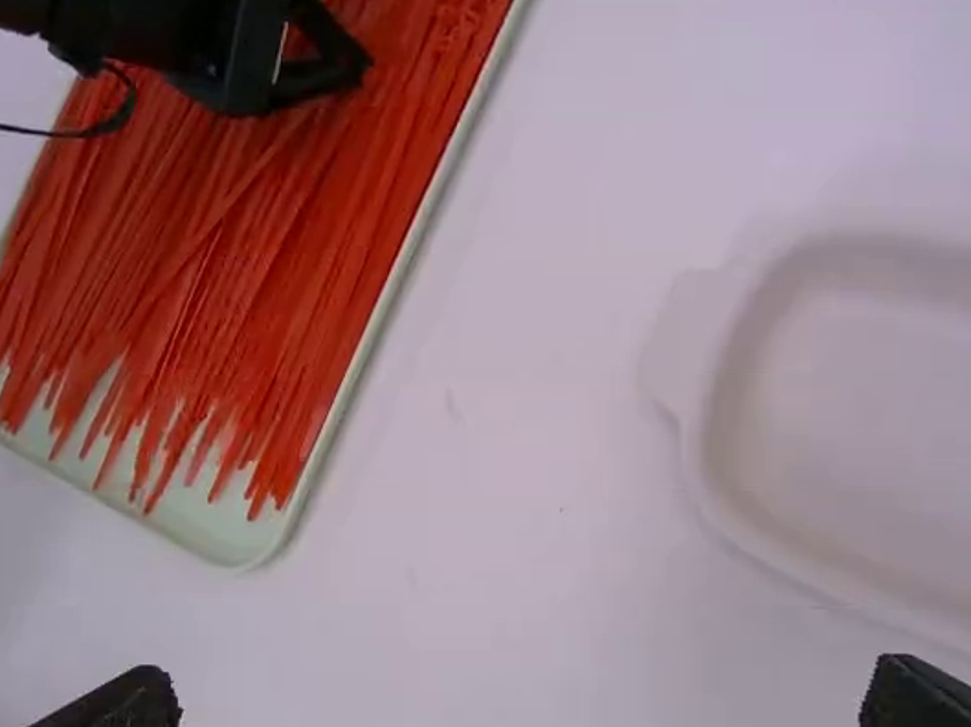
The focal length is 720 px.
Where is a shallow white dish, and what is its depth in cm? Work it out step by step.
Position in the image: (900, 432)
Edge pixels: (870, 232), (870, 614)
Apparent size = 614 - 232 = 382 px
True size: about 14.7 cm
Distance = focal length * true size / apparent size = 720 * 14.7 / 382 = 27.7 cm
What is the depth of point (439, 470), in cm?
34.9
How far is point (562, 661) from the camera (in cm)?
32.0
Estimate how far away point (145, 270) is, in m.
0.406
